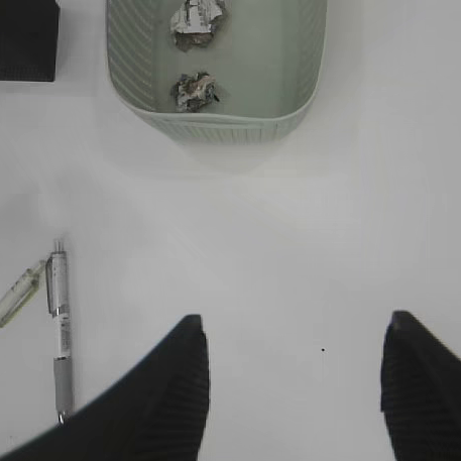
To bring the fingertips to the pen holder seen at (15, 30), the gripper must move 202 millimetres left, 50 millimetres up and 305 millimetres forward.
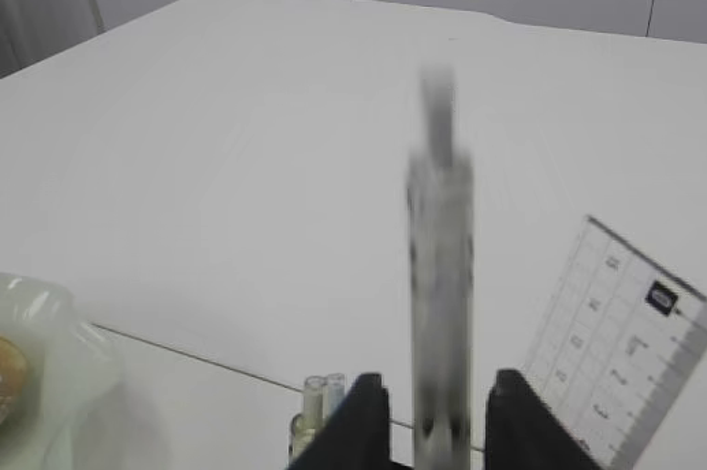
To bring the fingertips to the ruler, the gripper must move 36 millimetres right, 9 millimetres up and 5 millimetres forward.
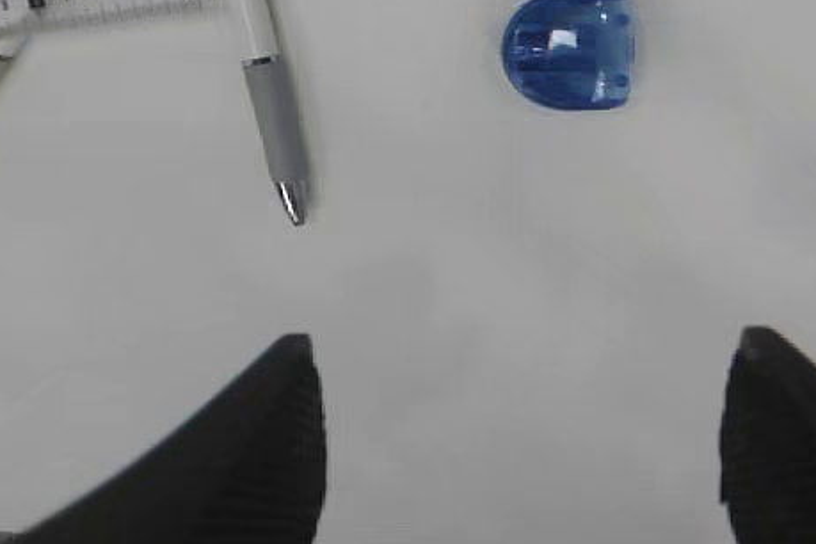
To bring the fingertips to the glossy blue oval pencil sharpener, the gripper must move 18 millimetres right, 1 millimetre up and 152 millimetres forward.
